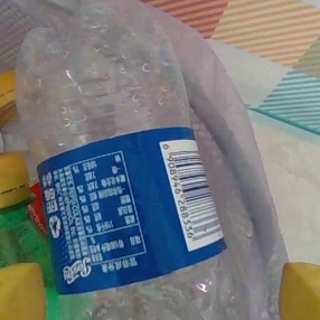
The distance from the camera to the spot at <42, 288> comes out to 9 cm.
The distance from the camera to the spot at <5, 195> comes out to 14 cm.
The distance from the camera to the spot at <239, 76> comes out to 48 cm.
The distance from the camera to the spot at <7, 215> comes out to 15 cm.
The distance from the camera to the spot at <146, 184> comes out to 13 cm.
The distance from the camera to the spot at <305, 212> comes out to 48 cm.
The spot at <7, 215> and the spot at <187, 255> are 6 cm apart.
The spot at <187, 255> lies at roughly 13 cm from the camera.
